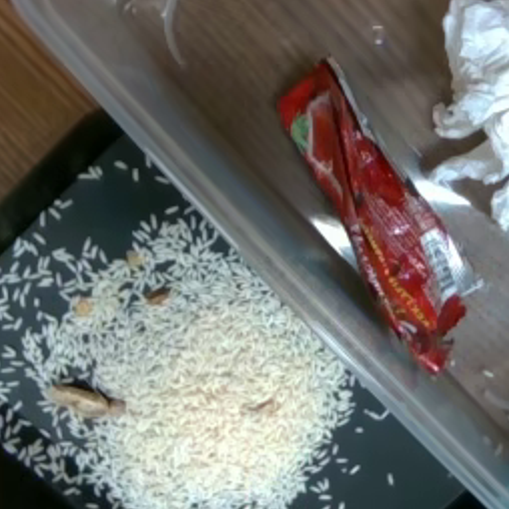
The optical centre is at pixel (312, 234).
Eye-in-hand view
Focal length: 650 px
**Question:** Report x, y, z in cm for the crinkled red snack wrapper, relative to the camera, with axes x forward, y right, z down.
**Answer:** (29.0, 4.5, 1.5)

